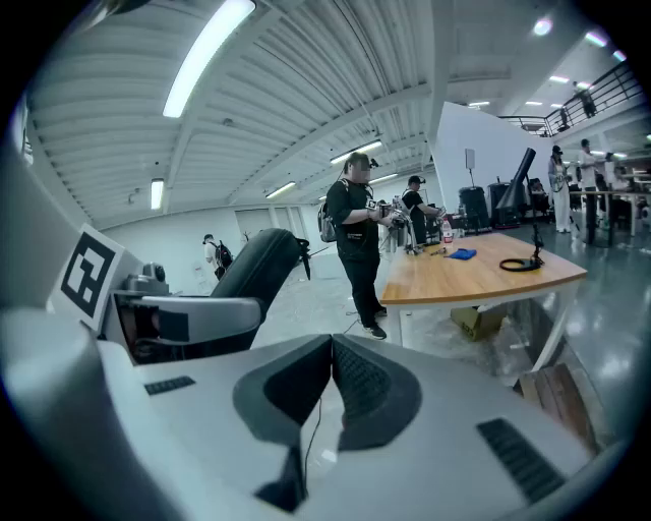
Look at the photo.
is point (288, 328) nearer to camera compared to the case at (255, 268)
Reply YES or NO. NO
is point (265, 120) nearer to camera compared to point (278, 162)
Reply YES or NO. YES
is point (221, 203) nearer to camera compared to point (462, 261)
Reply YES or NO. NO
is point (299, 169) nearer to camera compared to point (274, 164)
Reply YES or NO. NO
